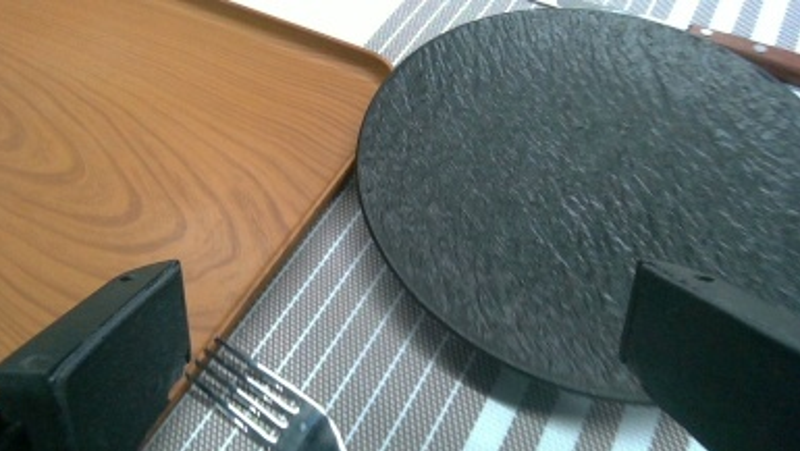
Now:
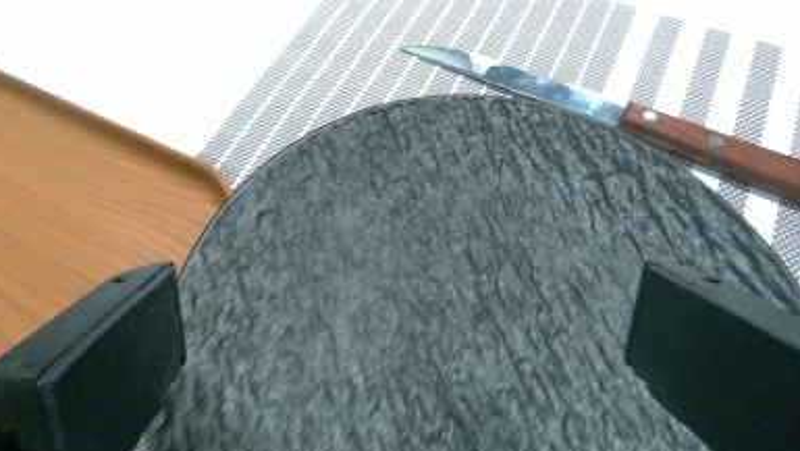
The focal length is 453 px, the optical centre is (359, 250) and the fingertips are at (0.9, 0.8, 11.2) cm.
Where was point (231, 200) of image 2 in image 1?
[391, 77]
